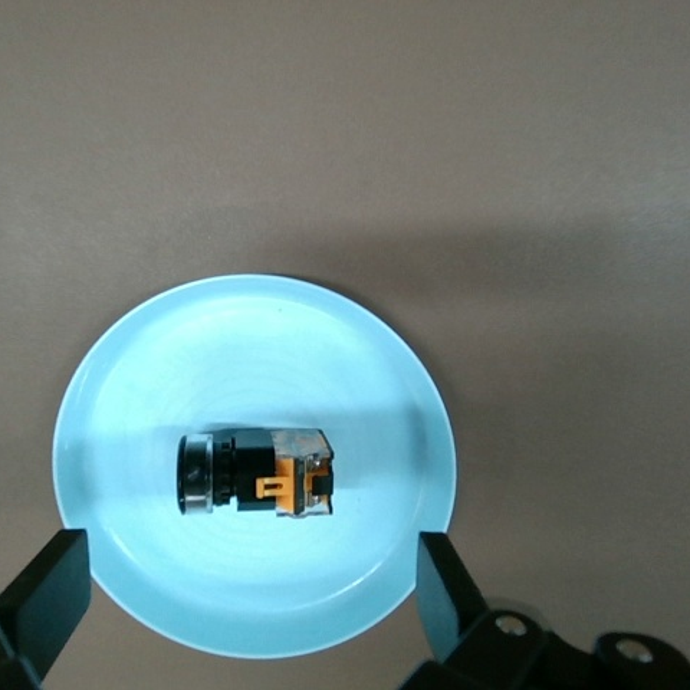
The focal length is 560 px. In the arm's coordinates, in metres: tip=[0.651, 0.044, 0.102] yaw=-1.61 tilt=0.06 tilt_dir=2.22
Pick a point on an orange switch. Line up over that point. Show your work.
Orange switch: at (256, 473)
Going straight down, the gripper lands at: (271, 478)
Gap right in the image ≈ -0.006 m
Gap up in the image ≈ 0.002 m
Image right, in the arm's axes = (cos(yaw), sin(yaw)) = (cos(-1.61), sin(-1.61)) = (-0.039, -0.999)
Image up, in the arm's axes = (-sin(yaw), cos(yaw)) = (0.999, -0.039)
Move = gap right * image right + gap up * image up = -0.006 * (-0.039, -0.999) + 0.002 * (0.999, -0.039) = (0.002, 0.006) m
Target = tip + move = (0.651, 0.044) + (0.002, 0.006) = (0.653, 0.050) m
Distance to move = sqrt(0.002^2 + 0.006^2) = 0.006 m
Lined up before moving (within 0.02 m)? 0.006 < 0.02, so yes
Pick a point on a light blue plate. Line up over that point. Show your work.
Light blue plate: at (141, 390)
Going straight down, the gripper lands at: (271, 478)
Gap right in the image ≈ -0.063 m
Gap up in the image ≈ 0.032 m
Image right, in the arm's axes = (cos(yaw), sin(yaw)) = (cos(-1.61), sin(-1.61)) = (-0.039, -0.999)
Image up, in the arm's axes = (-sin(yaw), cos(yaw)) = (0.999, -0.039)
Move = gap right * image right + gap up * image up = -0.063 * (-0.039, -0.999) + 0.032 * (0.999, -0.039) = (0.034, 0.062) m
Target = tip + move = (0.651, 0.044) + (0.034, 0.062) = (0.685, 0.106) m
Distance to move = sqrt(0.034^2 + 0.062^2) = 0.071 m
Lined up before moving (within 0.02 m)? 0.071 >= 0.02, so no
